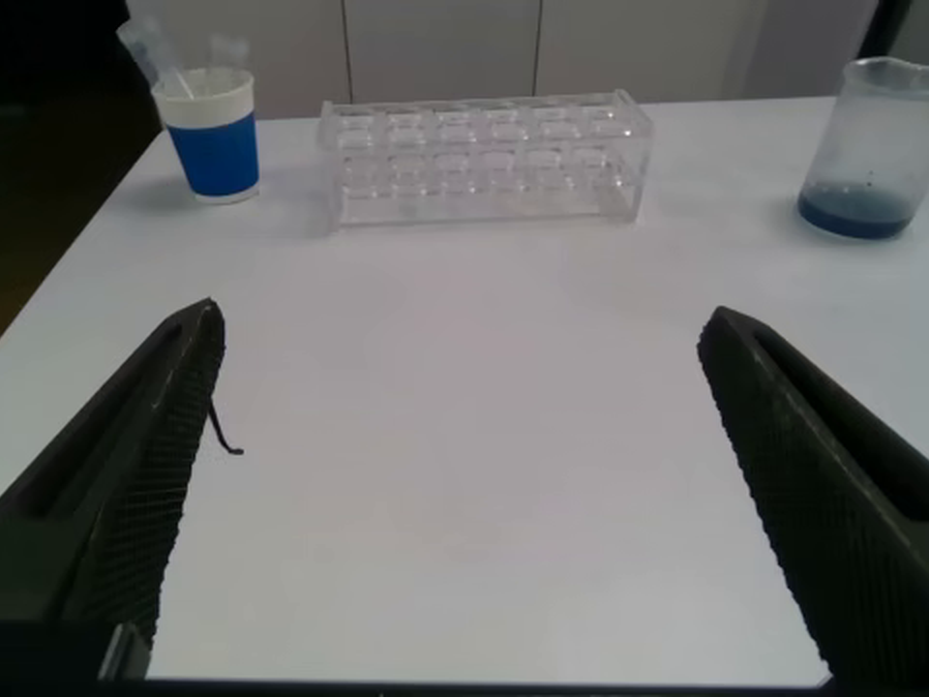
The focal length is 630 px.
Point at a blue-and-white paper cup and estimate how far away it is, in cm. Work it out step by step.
Pixel: (209, 122)
Endpoints: (202, 71), (210, 202)
Size in pixels = √((210 - 202)² + (202 - 71)²) = 131 px
Actual size ≈ 10.6 cm
Distance = focal length × actual size / size in pixels = 630 × 10.6 / 131 = 51.0 cm
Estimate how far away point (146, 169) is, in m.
0.582
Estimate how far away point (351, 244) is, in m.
0.466
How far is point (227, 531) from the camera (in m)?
0.286
